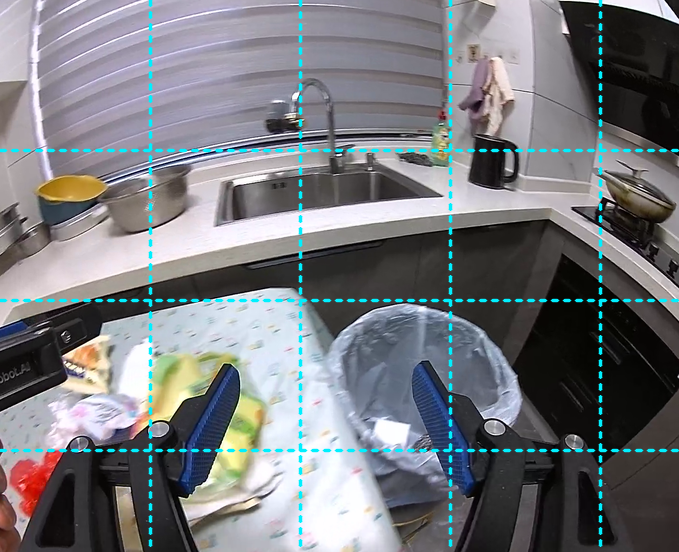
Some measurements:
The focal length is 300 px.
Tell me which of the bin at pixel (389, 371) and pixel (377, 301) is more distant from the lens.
Pixel (377, 301)
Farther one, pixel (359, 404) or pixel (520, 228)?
Pixel (520, 228)
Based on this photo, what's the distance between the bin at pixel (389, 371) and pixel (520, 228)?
0.613 m
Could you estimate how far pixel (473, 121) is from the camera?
0.931 m
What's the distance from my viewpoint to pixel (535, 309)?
0.917 m
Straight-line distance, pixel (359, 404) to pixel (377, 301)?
0.288 m
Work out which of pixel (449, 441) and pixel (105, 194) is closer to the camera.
Pixel (449, 441)
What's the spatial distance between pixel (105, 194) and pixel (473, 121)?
1.219 m
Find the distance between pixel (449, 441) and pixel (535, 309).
1.082 m
